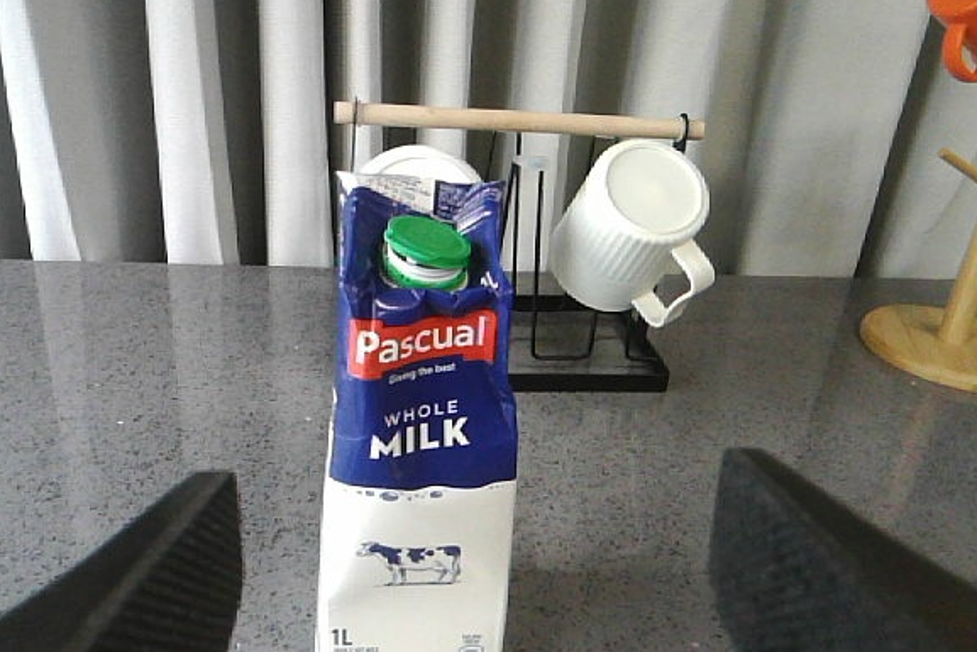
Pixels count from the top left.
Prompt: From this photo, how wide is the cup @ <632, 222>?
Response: 10.0 cm

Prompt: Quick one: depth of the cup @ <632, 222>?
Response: 49.5 cm

